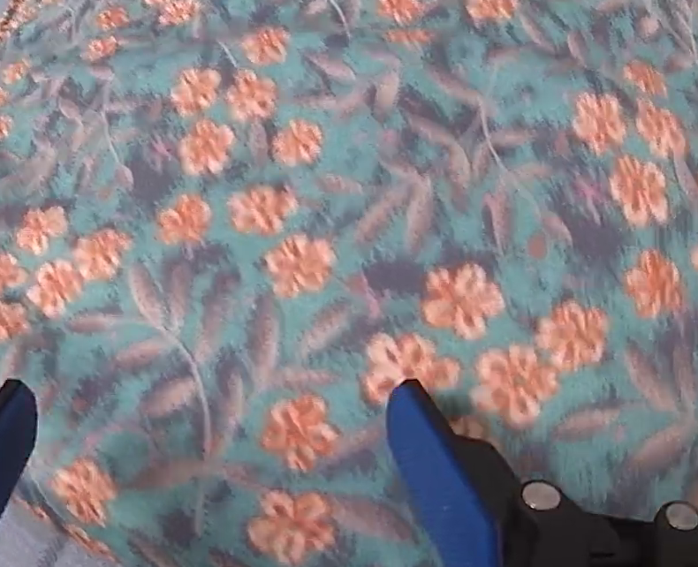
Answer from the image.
Based on this photo, what's the distance between point x=464, y=228 and point x=606, y=452? (in centimetres) Roughly is fine. ~7 centimetres
How far do you reckon point x=97, y=220 is from point x=440, y=240? (in centimetres) Roughly is fine. ~11 centimetres
Depth of point x=249, y=20 from the viewer? (in centimetres) Roughly is fine. ~20 centimetres
Along the viewing direction, how far away is point x=606, y=452? (in centimetres) Roughly is fine. ~12 centimetres
Compute the depth of point x=440, y=240 in camera coordinates. (in centimetres) Roughly is fine. ~15 centimetres
What's the depth of point x=464, y=228 in this frame? (in centimetres) Roughly is fine. ~15 centimetres
Can you tell if point x=675, y=261 is more than 22 centimetres away from the camera? Write 1 for yes and 0 for no. 0
distance from camera to point x=97, y=220? (in centimetres) Roughly is fine. ~17 centimetres
